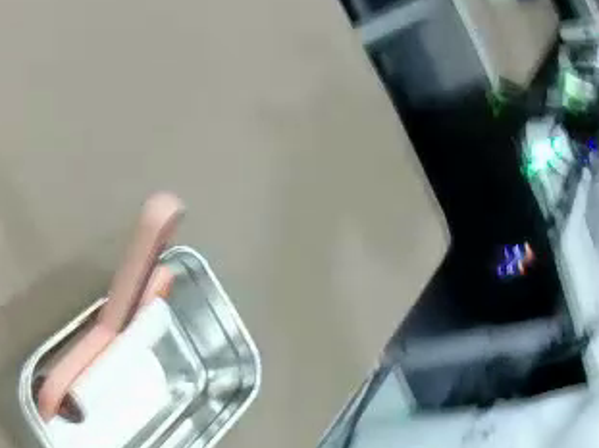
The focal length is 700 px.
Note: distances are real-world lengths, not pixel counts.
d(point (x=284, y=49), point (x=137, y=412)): 0.440 m
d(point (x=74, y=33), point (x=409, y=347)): 1.904 m
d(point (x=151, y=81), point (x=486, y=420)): 0.573 m
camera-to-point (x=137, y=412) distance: 0.476 m
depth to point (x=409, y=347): 2.263 m
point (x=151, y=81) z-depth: 0.579 m
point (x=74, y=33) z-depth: 0.523 m
